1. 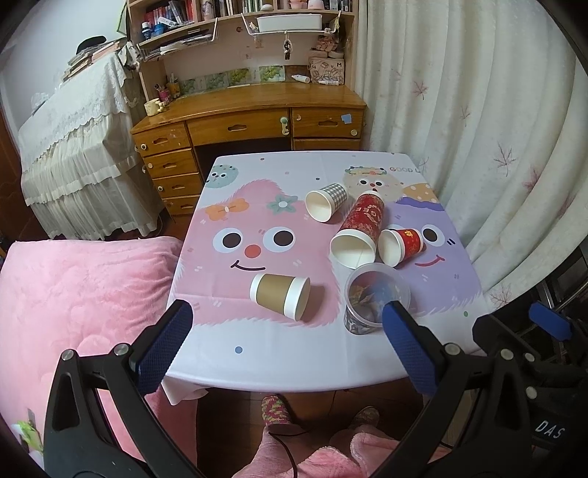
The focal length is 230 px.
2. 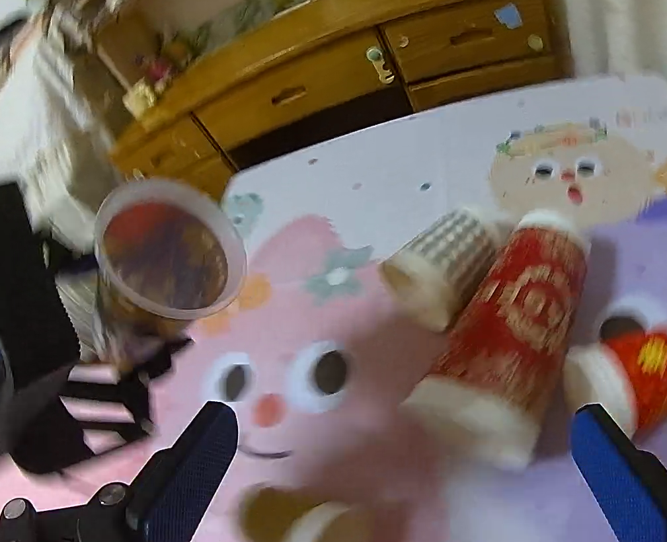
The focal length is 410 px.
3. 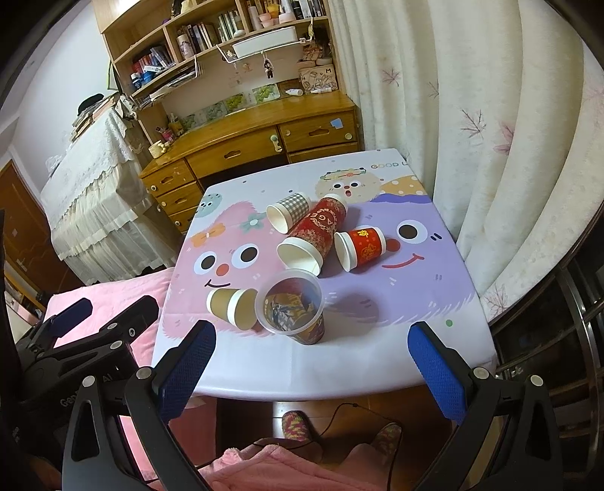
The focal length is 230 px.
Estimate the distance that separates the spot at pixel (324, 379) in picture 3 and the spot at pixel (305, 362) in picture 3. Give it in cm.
Estimated: 4.9 centimetres.
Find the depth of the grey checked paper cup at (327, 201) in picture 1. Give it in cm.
Close to 54.1 centimetres.
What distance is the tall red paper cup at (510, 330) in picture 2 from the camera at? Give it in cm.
The depth is 23.2 centimetres.
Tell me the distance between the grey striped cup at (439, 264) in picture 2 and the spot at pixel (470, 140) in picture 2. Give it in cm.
Around 26.4 centimetres.
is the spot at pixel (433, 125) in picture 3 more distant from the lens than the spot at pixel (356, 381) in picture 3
Yes.
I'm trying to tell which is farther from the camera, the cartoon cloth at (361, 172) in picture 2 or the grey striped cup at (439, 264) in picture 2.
the cartoon cloth
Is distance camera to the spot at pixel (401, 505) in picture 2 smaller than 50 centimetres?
Yes.
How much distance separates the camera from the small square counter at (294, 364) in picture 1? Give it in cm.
35.9 centimetres or so.
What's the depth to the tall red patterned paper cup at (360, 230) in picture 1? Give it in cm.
Roughly 42.3 centimetres.
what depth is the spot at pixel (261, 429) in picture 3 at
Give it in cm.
The spot at pixel (261, 429) in picture 3 sits about 98.3 centimetres away.
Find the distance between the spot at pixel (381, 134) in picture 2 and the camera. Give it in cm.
Close to 58.1 centimetres.
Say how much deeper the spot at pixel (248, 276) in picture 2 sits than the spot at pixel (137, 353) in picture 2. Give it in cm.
by 32.8 centimetres
